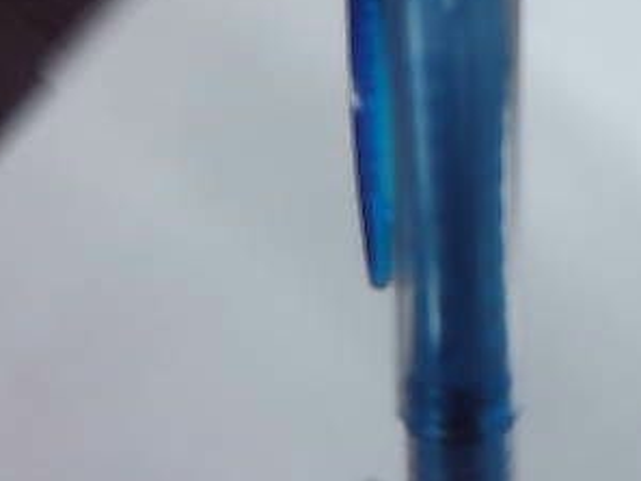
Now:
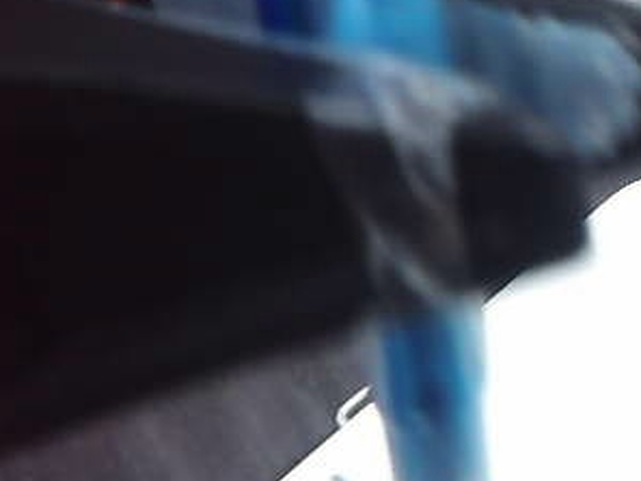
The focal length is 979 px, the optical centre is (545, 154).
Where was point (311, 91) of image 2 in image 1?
moved
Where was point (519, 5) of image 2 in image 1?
moved
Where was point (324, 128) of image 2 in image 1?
moved
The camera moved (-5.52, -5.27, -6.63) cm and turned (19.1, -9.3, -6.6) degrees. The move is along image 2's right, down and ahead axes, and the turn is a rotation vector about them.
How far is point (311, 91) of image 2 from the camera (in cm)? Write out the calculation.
Same point in image 1: it moved, so can't triangulate
Estimated depth ≈ 7.1 cm
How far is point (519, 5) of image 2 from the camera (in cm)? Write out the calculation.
Same point in image 1: it moved, so can't triangulate
Estimated depth ≈ 7.7 cm
